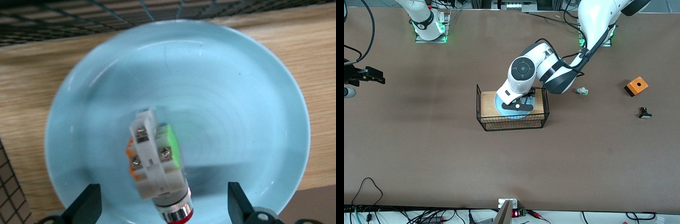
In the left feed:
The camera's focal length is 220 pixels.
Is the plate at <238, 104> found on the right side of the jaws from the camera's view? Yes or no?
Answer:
yes
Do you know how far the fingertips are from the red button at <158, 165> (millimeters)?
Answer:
roughly 44 mm
